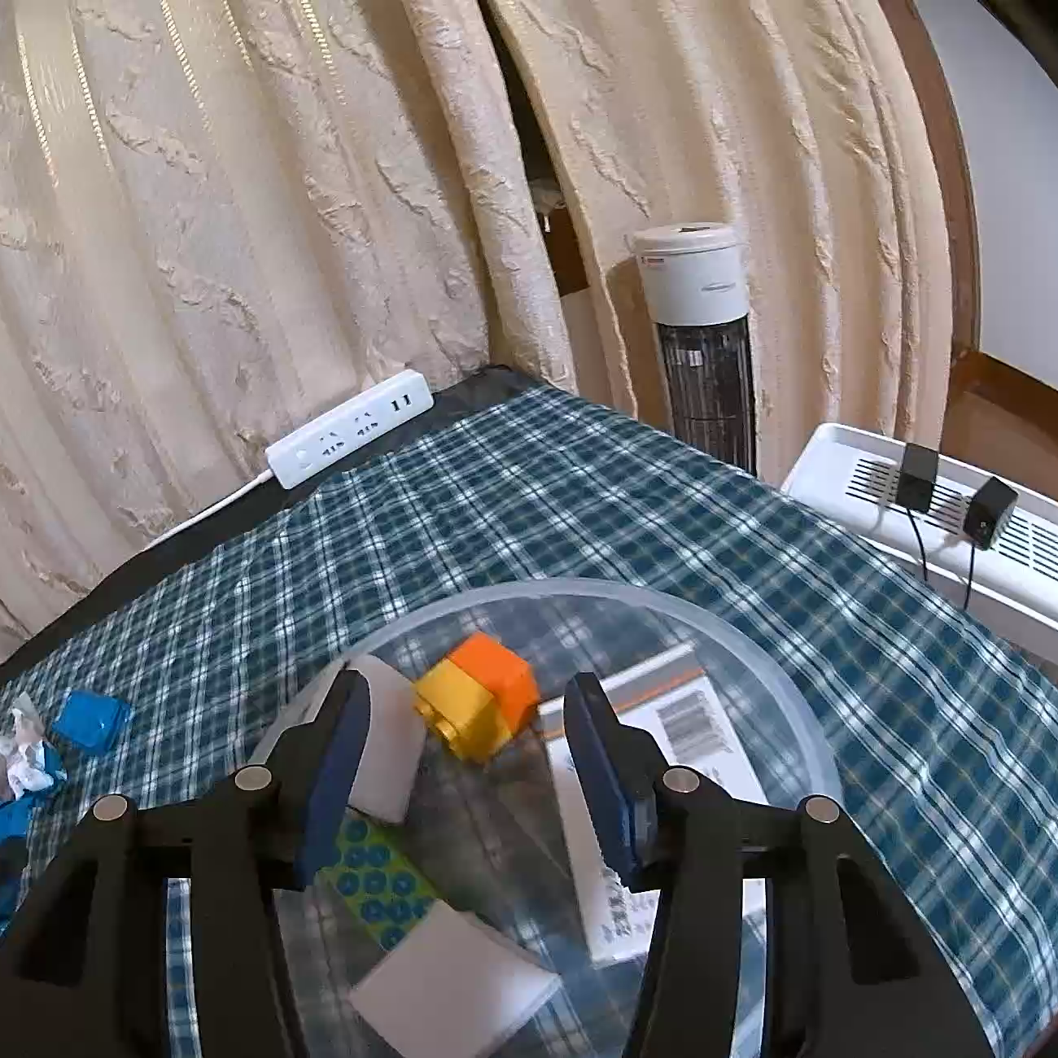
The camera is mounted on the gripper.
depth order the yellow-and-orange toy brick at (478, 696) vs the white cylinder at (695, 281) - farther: the white cylinder
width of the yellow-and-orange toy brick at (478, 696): 0.043 m
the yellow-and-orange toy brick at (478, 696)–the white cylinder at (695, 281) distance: 0.451 m
